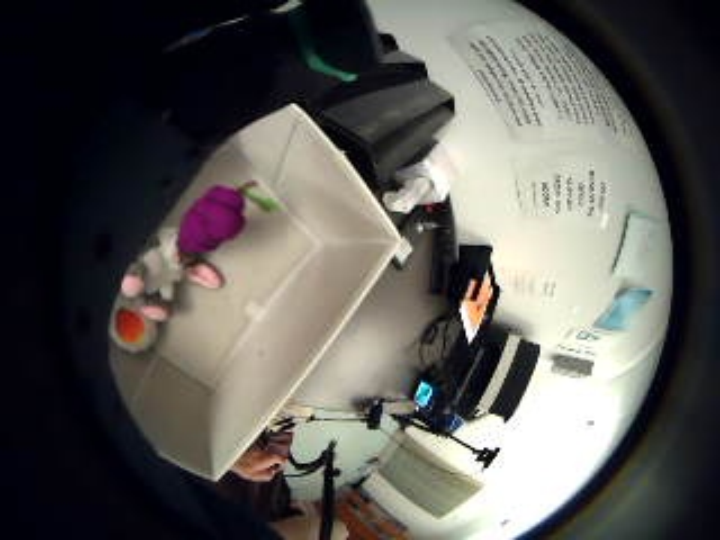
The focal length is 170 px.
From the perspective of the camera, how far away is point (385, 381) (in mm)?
486

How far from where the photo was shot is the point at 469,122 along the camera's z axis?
0.888 feet

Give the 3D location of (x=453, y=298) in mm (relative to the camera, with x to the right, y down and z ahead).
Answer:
(297, 127, 528)

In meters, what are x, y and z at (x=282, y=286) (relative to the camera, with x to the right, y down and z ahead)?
(-0.139, 0.044, 0.265)

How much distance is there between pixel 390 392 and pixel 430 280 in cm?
42.5

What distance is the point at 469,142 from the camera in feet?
1.012

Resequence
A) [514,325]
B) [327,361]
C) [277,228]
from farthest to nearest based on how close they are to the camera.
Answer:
[514,325]
[327,361]
[277,228]

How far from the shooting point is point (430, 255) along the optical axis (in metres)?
0.564

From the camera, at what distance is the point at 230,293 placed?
22.3 cm

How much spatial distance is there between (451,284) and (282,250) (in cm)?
52.3

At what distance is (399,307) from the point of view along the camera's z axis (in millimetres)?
498

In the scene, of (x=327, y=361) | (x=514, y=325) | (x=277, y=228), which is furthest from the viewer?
(x=514, y=325)

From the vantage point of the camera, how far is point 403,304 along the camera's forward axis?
0.508m

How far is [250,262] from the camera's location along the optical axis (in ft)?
0.799

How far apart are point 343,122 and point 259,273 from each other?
0.261 meters

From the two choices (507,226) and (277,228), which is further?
(507,226)

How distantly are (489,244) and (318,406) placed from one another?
700 millimetres

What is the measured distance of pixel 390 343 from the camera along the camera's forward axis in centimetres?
49.2

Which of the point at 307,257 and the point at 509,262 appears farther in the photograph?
the point at 509,262

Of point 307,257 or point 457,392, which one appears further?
point 457,392

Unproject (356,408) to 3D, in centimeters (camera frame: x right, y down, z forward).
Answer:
(-2.8, 46.0, 41.8)

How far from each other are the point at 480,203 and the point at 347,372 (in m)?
0.592

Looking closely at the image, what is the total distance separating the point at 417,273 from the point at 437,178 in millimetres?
291
